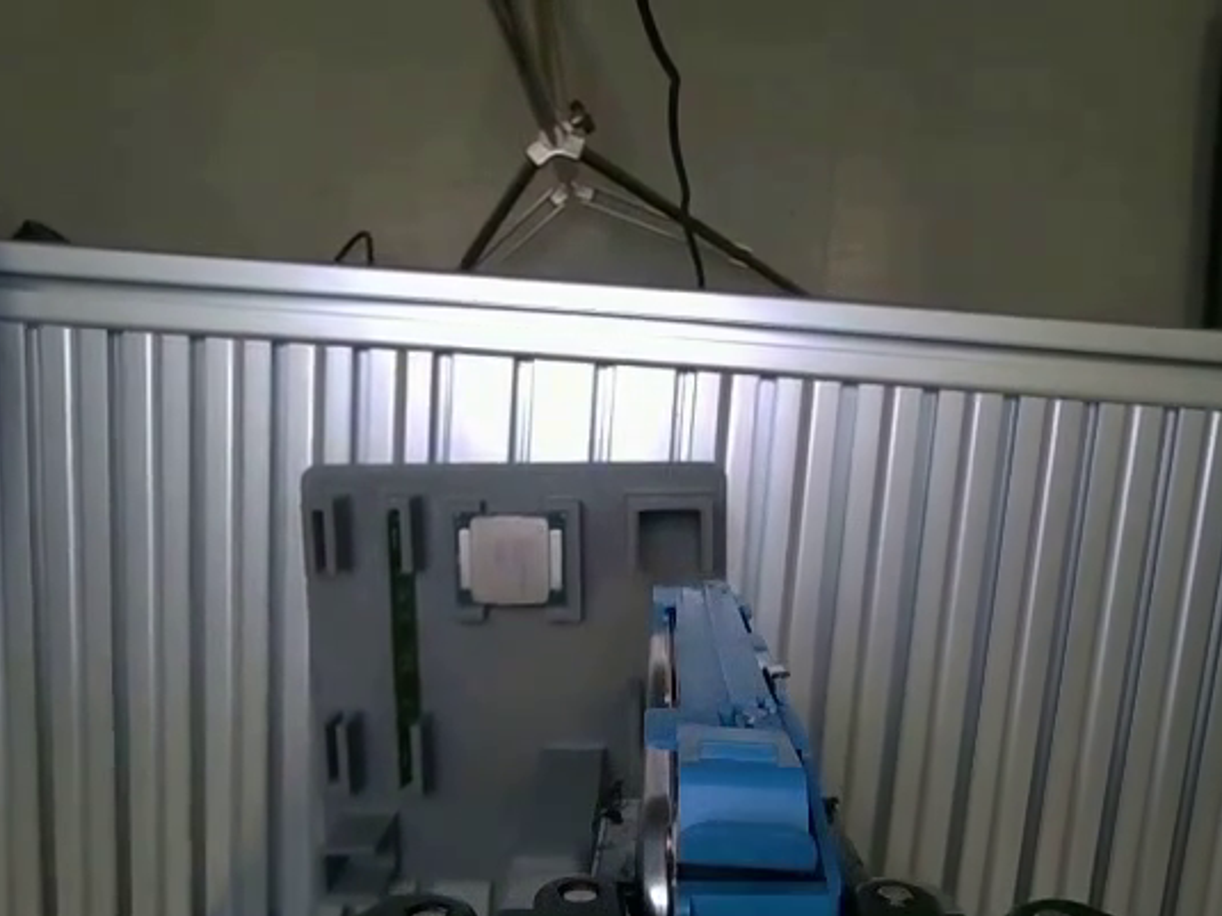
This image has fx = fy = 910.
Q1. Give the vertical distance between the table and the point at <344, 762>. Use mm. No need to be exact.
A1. 27 mm

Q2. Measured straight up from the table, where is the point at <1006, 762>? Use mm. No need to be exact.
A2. 0 mm

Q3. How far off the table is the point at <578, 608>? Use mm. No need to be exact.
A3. 17 mm

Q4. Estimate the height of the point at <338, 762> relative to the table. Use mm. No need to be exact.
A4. 22 mm

